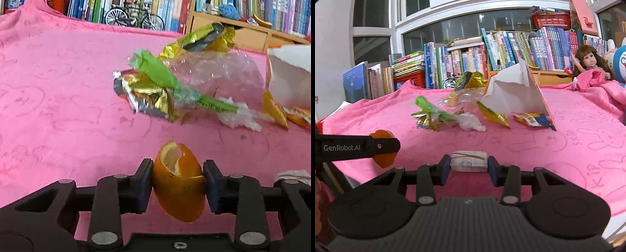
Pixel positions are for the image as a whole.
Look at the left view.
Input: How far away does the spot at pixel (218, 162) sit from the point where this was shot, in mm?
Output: About 235 mm
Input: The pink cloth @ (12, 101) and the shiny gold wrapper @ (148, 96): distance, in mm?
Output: About 168 mm
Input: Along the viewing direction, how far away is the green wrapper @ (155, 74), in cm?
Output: About 28.2 cm
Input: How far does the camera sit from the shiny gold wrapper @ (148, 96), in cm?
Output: About 28.9 cm
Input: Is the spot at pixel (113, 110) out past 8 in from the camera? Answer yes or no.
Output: Yes
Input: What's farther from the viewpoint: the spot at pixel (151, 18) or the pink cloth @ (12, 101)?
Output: The spot at pixel (151, 18)
